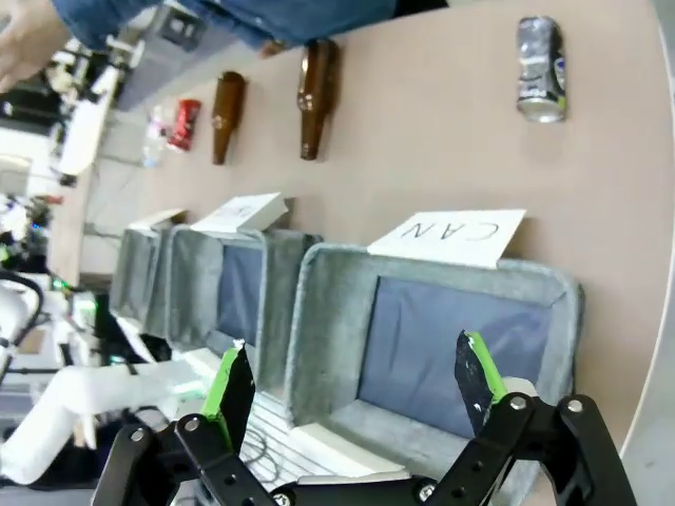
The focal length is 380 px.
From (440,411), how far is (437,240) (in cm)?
19.5

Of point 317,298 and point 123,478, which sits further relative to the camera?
point 317,298

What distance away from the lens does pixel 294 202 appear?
1.874 feet

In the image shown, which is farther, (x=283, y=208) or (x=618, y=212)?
(x=283, y=208)

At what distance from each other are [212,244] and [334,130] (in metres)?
0.29

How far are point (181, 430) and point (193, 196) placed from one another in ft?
2.58

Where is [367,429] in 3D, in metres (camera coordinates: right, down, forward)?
(0.043, 0.191, 0.418)

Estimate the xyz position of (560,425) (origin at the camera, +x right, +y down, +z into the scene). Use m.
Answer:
(0.061, 0.043, 0.084)

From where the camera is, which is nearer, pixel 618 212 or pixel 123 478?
pixel 123 478

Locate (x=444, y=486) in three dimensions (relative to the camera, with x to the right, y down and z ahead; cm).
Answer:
(2.4, 4.7, 7.0)

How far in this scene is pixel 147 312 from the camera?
0.63 metres

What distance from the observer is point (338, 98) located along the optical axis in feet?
1.72

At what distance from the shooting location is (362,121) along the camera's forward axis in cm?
48.9

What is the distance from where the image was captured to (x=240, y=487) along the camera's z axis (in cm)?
7.5

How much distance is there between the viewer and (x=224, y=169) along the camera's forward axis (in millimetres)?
725

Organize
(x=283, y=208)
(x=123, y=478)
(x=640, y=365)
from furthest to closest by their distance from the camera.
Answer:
1. (x=283, y=208)
2. (x=640, y=365)
3. (x=123, y=478)

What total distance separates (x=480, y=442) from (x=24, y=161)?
200.29 inches

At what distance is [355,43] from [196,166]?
18.42 inches

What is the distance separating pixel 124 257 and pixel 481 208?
26.76 inches

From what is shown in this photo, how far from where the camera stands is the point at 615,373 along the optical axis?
265mm

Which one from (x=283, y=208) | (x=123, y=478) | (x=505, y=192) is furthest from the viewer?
(x=283, y=208)

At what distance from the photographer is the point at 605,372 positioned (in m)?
0.27

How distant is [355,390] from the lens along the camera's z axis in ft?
1.49
